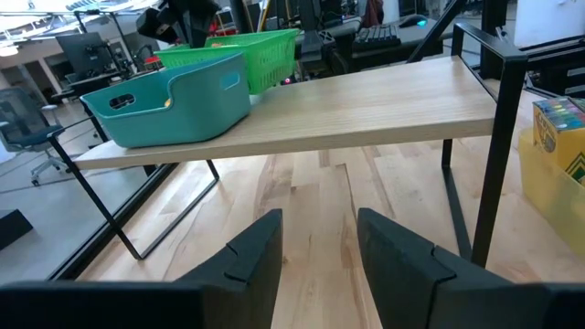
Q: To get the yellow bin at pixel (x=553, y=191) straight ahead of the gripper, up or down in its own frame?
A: down
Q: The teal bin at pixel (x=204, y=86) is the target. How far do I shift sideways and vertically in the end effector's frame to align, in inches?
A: 3.4 inches left; 1.4 inches up
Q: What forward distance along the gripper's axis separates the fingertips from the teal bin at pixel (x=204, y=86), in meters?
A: approx. 0.161 meters
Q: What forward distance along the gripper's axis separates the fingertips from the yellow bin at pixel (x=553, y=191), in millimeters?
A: approx. 140 millimeters
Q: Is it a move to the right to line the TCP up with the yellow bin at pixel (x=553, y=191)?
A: yep
